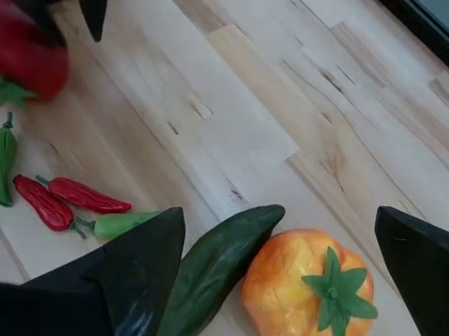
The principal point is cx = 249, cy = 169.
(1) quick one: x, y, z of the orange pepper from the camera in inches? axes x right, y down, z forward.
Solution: (1.2, 2.4, 6.5)
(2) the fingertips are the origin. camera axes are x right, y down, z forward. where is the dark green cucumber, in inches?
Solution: (-1.3, 1.6, 3.5)
